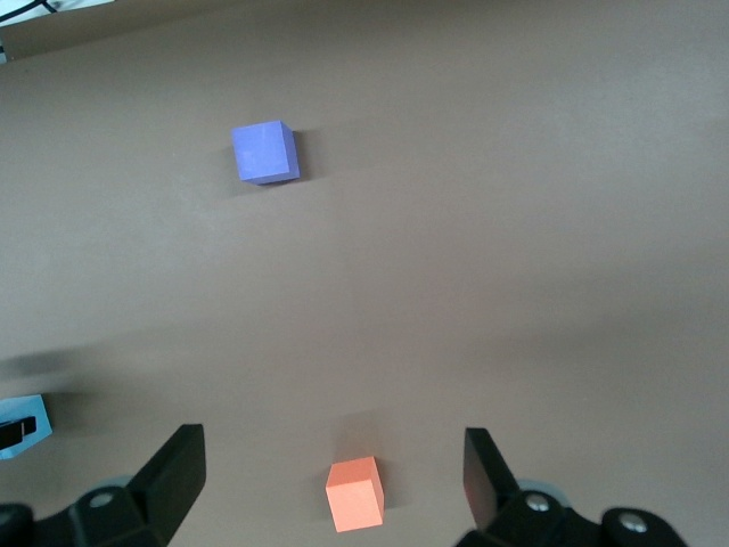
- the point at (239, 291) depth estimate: 58.9cm
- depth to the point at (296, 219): 57.3cm
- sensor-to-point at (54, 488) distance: 64.0cm
